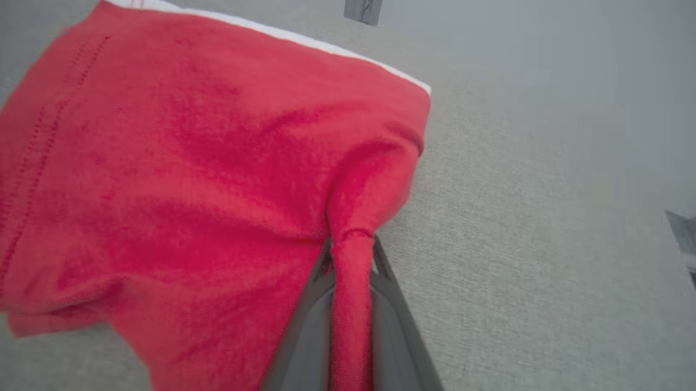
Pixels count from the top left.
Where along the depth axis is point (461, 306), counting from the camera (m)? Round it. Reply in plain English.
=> 0.15 meters from the camera.
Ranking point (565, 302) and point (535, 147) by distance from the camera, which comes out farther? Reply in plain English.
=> Point (535, 147) is further.
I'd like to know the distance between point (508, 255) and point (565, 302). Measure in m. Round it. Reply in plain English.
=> About 0.04 meters apart.
